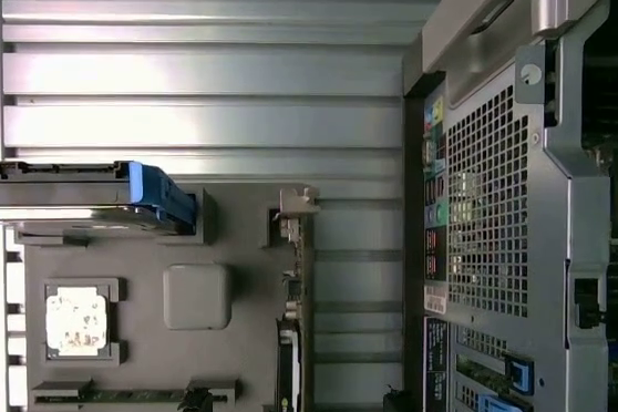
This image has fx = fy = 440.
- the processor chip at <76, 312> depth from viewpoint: 31.2 cm.
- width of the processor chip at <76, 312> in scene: 4.4 cm.
